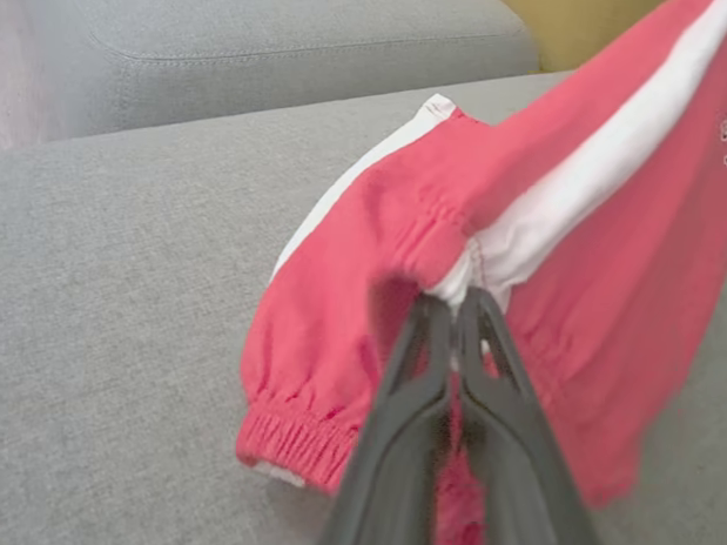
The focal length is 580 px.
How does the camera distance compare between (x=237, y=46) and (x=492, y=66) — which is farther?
(x=492, y=66)

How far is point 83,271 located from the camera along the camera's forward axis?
0.904 feet

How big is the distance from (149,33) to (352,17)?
213 millimetres

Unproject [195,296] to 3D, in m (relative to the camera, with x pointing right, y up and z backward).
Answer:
(-0.073, -0.010, -0.266)

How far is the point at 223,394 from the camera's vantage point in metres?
0.23

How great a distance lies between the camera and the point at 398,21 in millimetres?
662

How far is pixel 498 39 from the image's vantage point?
716 mm

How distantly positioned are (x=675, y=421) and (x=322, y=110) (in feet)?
1.04

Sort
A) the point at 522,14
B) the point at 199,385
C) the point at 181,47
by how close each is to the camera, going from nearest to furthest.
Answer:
the point at 199,385 → the point at 181,47 → the point at 522,14

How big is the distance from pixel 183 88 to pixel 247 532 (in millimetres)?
474

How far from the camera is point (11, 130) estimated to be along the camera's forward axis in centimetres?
106.4

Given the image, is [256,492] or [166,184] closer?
[256,492]

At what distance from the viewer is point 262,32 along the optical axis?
1.972 feet

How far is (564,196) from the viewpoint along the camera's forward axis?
4.67 inches

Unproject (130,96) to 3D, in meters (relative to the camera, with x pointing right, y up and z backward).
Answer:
(-0.215, 0.165, -0.566)

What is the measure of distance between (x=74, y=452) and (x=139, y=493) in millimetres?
29

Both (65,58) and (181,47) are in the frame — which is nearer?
(181,47)

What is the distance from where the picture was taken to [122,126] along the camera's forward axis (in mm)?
578

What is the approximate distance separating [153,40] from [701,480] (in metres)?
0.58

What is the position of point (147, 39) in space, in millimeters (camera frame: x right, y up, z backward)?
(-204, 223, -573)

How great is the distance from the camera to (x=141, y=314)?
257mm

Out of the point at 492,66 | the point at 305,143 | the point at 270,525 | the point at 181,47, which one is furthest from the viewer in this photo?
the point at 492,66

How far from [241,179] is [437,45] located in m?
0.42
